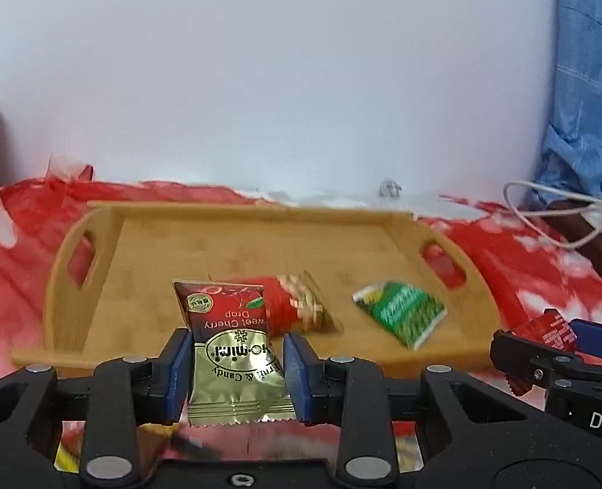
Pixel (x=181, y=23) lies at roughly 54.3 cm from the camera.
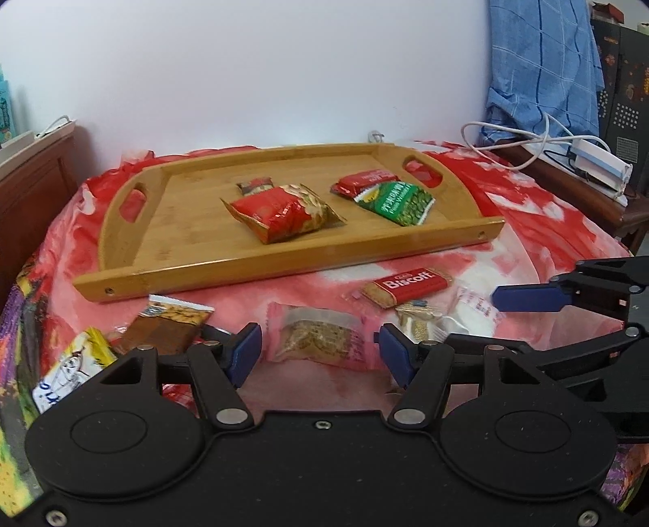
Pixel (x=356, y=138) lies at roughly 62.5 cm from the camera.
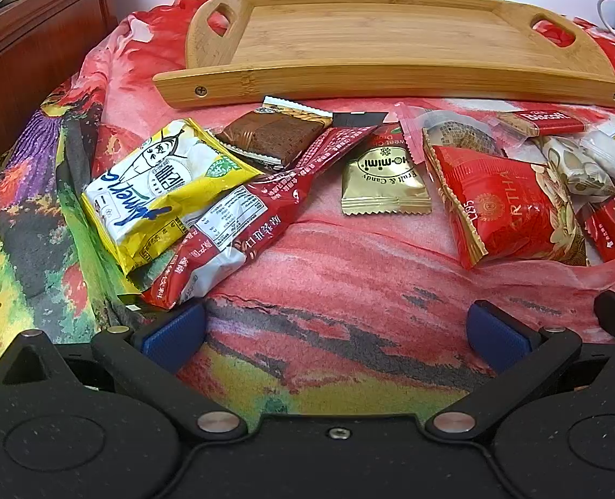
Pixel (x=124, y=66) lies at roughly 32.7 cm from the camera.
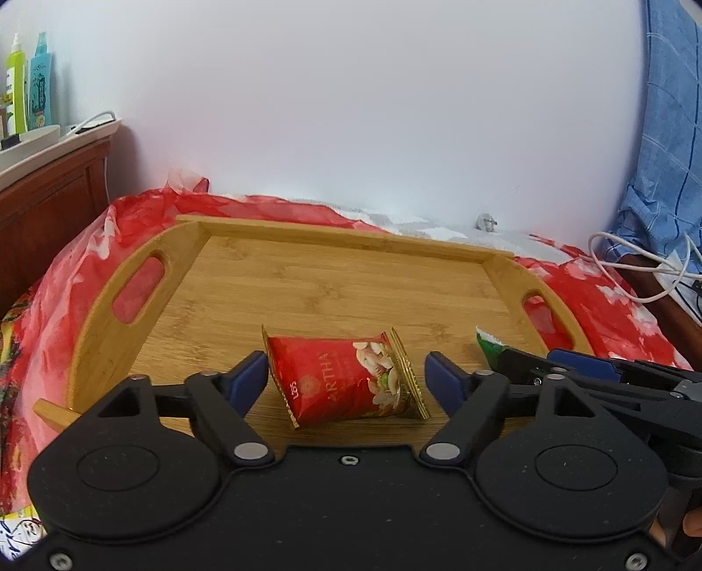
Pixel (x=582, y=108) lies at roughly 40.5 cm from the camera.
